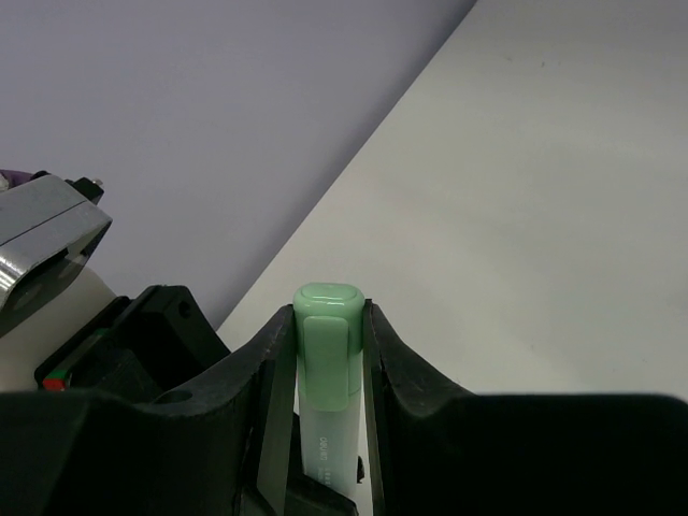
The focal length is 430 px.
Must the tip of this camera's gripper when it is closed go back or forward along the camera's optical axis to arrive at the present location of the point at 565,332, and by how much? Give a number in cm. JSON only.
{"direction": "forward", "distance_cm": 19.3}

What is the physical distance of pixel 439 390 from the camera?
0.252ft

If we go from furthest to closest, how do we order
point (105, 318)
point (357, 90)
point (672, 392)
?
point (357, 90) > point (672, 392) > point (105, 318)

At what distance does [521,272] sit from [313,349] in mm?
299

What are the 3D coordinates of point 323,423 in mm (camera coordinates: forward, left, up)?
(163, 9, -62)

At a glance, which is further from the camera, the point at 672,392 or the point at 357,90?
the point at 357,90

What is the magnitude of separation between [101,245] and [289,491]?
0.455 m

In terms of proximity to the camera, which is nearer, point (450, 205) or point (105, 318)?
point (105, 318)

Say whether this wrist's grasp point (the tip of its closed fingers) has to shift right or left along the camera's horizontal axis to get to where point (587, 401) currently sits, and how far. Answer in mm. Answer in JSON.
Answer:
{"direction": "right", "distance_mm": 25}

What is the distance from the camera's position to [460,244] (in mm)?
439

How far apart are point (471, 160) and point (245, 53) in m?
0.297

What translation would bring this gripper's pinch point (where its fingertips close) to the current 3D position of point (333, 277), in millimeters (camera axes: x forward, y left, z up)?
(374, 10, -1)

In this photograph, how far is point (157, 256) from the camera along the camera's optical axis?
1.831 ft

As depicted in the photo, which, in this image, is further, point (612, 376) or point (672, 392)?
point (612, 376)

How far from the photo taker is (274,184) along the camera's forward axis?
1.974 feet

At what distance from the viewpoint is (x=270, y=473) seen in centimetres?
8.8

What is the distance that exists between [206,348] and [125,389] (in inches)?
1.62

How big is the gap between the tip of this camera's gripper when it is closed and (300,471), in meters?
0.074

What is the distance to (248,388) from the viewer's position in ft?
0.262

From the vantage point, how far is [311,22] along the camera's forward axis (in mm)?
531

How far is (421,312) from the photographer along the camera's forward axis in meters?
0.429

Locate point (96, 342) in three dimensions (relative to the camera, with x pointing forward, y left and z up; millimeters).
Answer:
(146, 86, -28)

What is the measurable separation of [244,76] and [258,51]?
0.035 metres

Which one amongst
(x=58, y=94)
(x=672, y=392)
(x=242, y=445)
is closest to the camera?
(x=242, y=445)

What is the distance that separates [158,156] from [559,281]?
0.455 meters

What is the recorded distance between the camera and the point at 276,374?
96 millimetres

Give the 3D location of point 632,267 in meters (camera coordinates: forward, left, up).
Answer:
(0.335, -0.229, -0.005)
